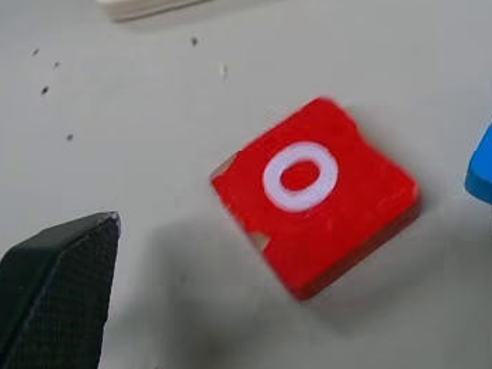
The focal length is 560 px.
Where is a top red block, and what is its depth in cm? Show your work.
Position in the image: (309, 190)
Opposite edges: (272, 130), (366, 255)
Span in pixels = √((366 − 272)² + (255 − 130)²) = 156 px
Real span ≈ 3.3 cm
Depth = focal length × real span ÷ span in pixels = 560 × 3.3 ÷ 156 = 11.8 cm
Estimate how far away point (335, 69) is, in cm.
13.6
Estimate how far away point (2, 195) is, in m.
0.14
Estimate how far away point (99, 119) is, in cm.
14.6
